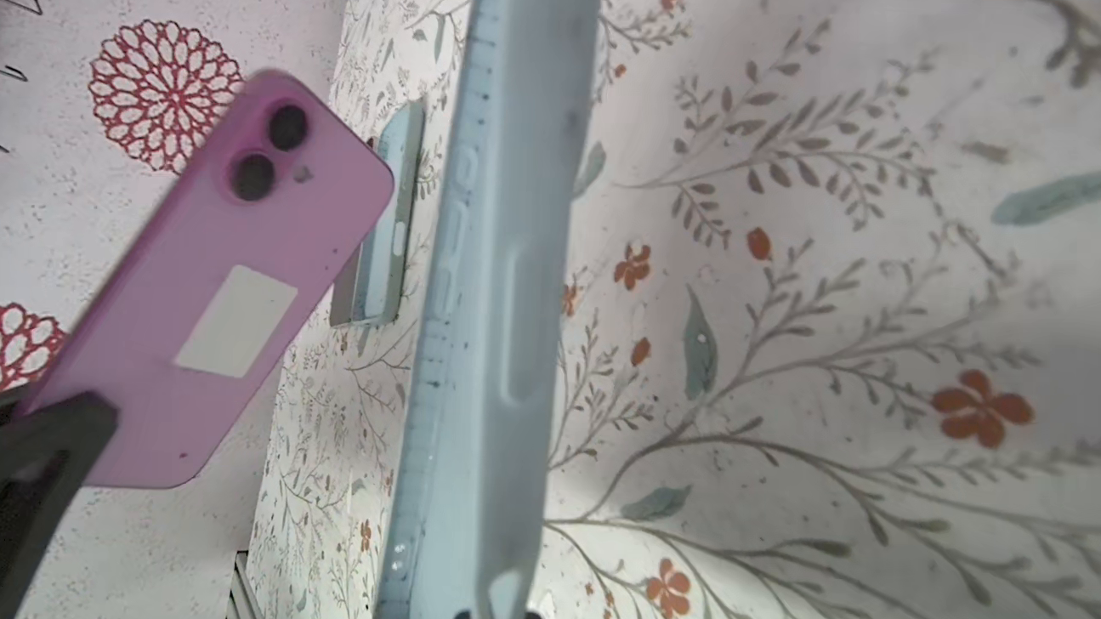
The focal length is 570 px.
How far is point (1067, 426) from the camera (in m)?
0.100
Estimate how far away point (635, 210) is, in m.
0.202
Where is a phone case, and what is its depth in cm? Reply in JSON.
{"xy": [213, 289], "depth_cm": 19.3}
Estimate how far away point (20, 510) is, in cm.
17.1
